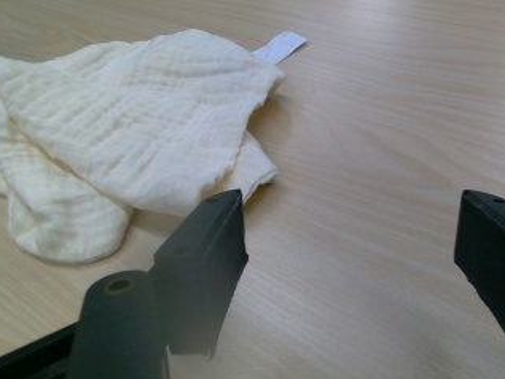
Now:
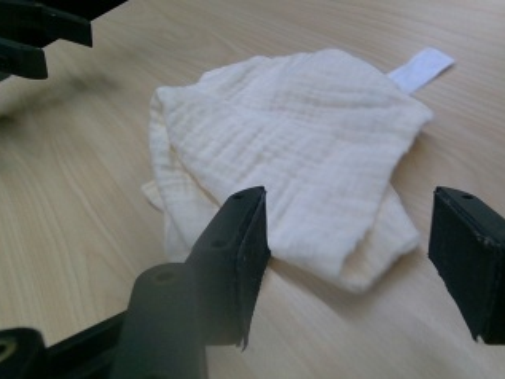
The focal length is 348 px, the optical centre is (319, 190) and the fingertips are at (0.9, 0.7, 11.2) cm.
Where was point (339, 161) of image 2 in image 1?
[201, 120]
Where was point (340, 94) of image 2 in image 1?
[199, 64]
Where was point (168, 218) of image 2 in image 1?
[11, 196]
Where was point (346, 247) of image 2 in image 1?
[204, 181]
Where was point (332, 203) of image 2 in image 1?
[193, 153]
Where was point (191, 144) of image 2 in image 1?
[35, 112]
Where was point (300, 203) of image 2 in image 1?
[162, 158]
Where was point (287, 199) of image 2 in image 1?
[149, 156]
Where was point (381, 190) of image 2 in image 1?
[239, 135]
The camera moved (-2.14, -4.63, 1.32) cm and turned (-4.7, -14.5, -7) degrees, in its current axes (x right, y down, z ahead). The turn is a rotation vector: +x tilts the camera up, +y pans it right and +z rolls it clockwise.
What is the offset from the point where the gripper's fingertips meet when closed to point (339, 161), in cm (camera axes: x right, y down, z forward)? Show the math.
In image 1: (201, 120)
Lens distortion: small
Corrected for the turn = (201, 120) rotated by (4.7, 14.5, 7) degrees = (302, 85)
Shift in y = 85 - 161 = -76 px
Pixels from centre = 85 - 190 = -105 px
Depth = (focal length × move down - pixels from centre × move ahead) / shift = (348 × (-4.63) - (-105) × 1.32) / (-76) = (-1611.24 - (-138.6)) / (-76) = -1472.64 / (-76) = 19.4 cm
Right of the camera = (x - centre x) × depth / focal length = (339 - 319) × 19.4 / 348 = 1.1 cm
Down from the camera = (y - centre y) × depth / focal length = (161 - 190) × 19.4 / 348 = -1.6 cm
Offset = (right, down, depth) - fingertips = (1.1, -1.6, 19.4) - (0.9, 0.7, 11.2) = (0.2, -2.3, 8.2) cm
Is that point where the fingertips would close? no
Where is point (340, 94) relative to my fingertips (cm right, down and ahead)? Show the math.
In image 1: (199, 64)
Lens distortion: small
Corrected for the turn = (199, 64) rotated by (4.7, 14.5, 7) degrees = (306, 29)
Shift in y = 29 - 94 = -65 px
Pixels from centre = 29 - 190 = -161 px
Depth = (focal length × move down - pixels from centre × move ahead) / shift = (348 × (-4.63) - (-161) × 1.32) / (-65) = (-1611.24 - (-212.52)) / (-65) = -1398.72 / (-65) = 21.5 cm
Right of the camera = (x - centre x) × depth / focal length = (340 - 319) × 21.5 / 348 = 1.3 cm
Down from the camera = (y - centre y) × depth / focal length = (94 - 190) × 21.5 / 348 = -5.9 cm
Offset = (right, down, depth) - fingertips = (1.3, -5.9, 21.5) - (0.9, 0.7, 11.2) = (0.4, -6.6, 10.3) cm
Is that point where the fingertips would close? no
